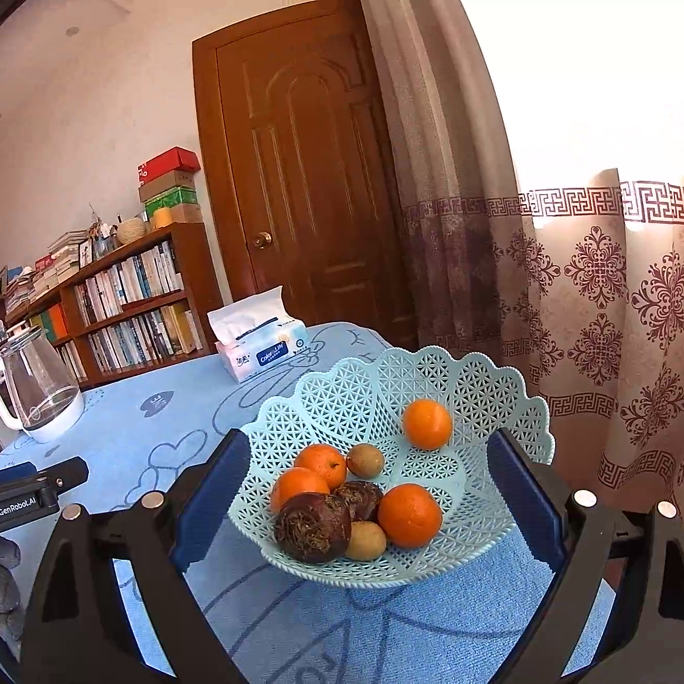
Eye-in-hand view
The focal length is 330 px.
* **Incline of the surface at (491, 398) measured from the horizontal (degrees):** 55°
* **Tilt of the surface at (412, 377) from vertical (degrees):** 34°
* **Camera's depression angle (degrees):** 21°
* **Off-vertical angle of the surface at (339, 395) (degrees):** 36°
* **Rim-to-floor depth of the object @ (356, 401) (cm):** 5.2 centimetres
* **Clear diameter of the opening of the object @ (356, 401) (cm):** 20.6 centimetres
